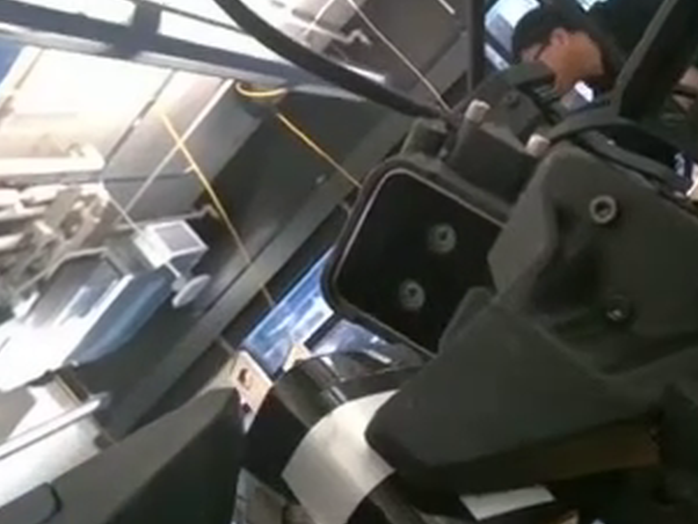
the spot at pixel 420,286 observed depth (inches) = 7.9
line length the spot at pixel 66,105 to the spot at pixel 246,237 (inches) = 60.4
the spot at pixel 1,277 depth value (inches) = 163.6
